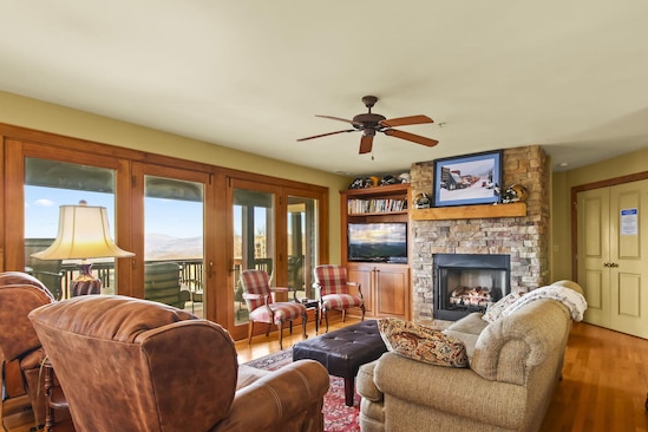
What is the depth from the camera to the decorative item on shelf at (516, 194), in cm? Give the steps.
Opposite edges: (502, 193), (527, 193)
Physical size across the line of sight: about 30.0 cm
Size in pixels = 527 - 502 = 25 px
Focal length: about 350 px
Distance from the camera = focal length * physical size / size in pixels = 350 * 30.0 / 25 = 420.0 cm
